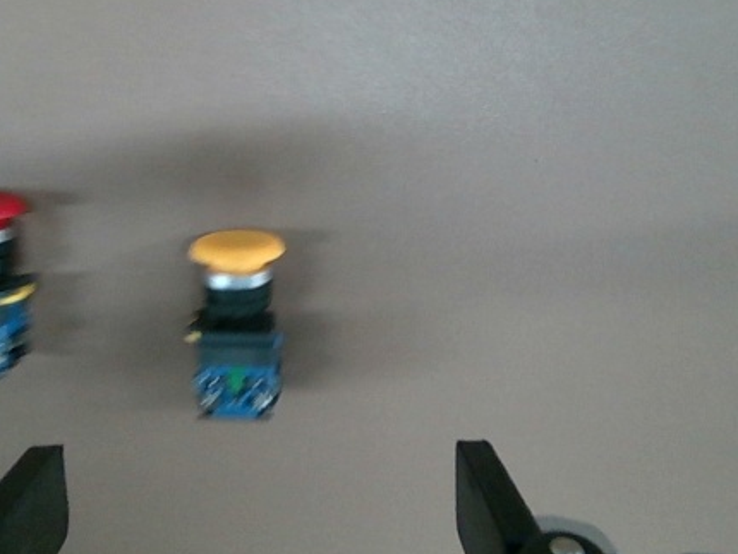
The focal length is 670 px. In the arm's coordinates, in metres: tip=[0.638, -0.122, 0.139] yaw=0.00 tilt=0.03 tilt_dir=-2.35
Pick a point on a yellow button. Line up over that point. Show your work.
Yellow button: at (235, 314)
Going straight down, the gripper lands at: (285, 297)
Offset right in the image ≈ -0.020 m
Offset up in the image ≈ 0.000 m
Image right, in the arm's axes = (cos(yaw), sin(yaw)) = (cos(0.00), sin(0.00)) = (1.000, 0.000)
Image up, in the arm's axes = (-sin(yaw), cos(yaw)) = (0.000, 1.000)
Move = offset right · image right + offset up · image up = -0.020 · (1.000, 0.000) + 0.000 · (0.000, 1.000) = (-0.020, 0.000) m
New position = tip + move = (0.638, -0.122) + (-0.020, 0.000) = (0.618, -0.122) m
Length of the move = √((-0.020)² + 0.000²) = 0.02000 m
Lined up already (within 0.02 m)? 0.02000 ≥ 0.02, so no
